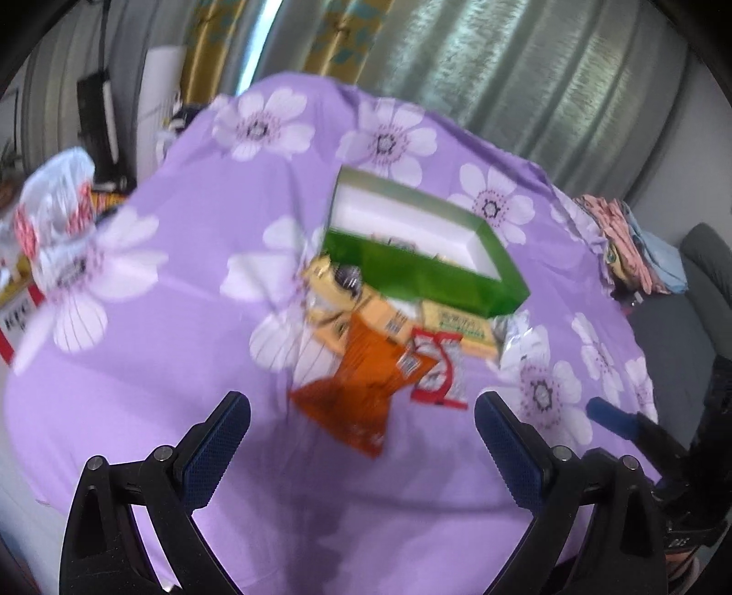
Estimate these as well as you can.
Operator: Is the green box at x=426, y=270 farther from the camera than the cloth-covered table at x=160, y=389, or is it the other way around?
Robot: The green box is farther.
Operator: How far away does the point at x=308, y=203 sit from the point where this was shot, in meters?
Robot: Somewhere near 0.405 m.
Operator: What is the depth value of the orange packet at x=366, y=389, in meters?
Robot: The camera is 0.175 m from the orange packet at x=366, y=389.
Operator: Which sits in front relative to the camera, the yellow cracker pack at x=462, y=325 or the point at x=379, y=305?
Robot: The point at x=379, y=305 is nearer the lens.
